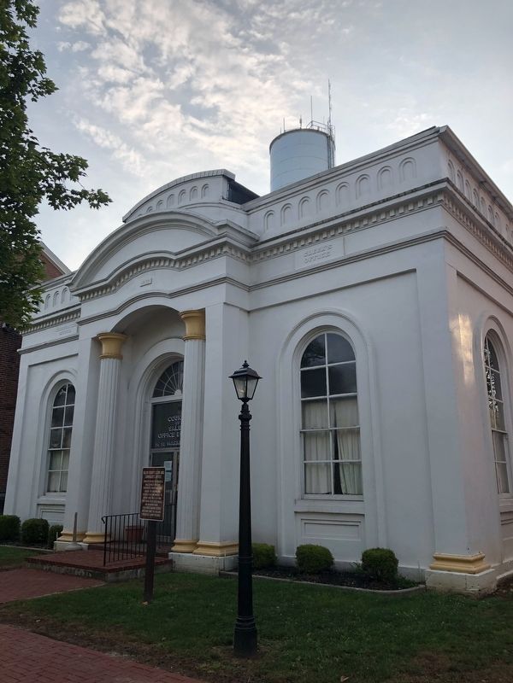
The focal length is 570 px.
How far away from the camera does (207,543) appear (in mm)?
10750

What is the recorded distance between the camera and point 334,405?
36.0ft

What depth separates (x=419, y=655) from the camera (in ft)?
19.2

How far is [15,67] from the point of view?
1020 cm

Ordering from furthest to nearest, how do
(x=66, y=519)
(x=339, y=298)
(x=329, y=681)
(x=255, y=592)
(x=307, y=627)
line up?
(x=66, y=519), (x=339, y=298), (x=255, y=592), (x=307, y=627), (x=329, y=681)

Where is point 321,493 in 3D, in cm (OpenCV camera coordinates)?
(123, 286, 1076)

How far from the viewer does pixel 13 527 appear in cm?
1630

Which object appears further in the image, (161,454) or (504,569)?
(161,454)

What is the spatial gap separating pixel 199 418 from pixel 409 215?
5.73m

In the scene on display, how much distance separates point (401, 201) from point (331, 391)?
377 centimetres

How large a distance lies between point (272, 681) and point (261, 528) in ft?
19.4

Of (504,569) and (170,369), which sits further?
(170,369)

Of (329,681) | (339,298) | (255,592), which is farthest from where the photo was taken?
(339,298)

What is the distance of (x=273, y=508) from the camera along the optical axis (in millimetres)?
11109

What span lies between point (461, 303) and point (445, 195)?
1.94 meters

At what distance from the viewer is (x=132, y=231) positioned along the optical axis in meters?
14.2

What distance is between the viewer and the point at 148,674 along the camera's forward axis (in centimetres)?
561

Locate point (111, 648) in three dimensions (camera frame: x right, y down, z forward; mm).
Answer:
(-1641, 3481, 6457)

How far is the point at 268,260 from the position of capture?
41.0 ft

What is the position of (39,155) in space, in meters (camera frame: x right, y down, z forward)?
(-4.00, -3.44, 10.53)

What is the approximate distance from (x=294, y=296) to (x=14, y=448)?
1114 centimetres

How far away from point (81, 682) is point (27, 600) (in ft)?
12.6

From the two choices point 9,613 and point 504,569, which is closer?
point 9,613
